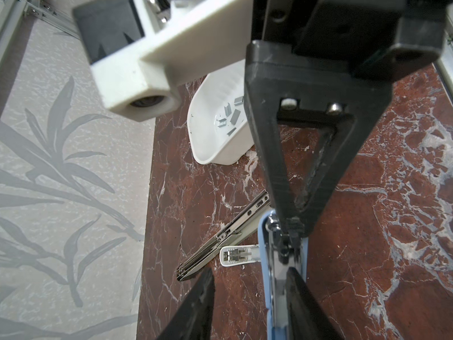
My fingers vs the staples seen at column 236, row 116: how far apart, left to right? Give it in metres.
Left: 0.022 m
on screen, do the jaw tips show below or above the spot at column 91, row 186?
Below
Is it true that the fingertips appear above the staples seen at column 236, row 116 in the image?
No
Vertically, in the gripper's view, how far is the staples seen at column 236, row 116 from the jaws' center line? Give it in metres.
Up: 0.004 m
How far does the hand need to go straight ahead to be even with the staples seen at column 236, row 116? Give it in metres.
0.327 m
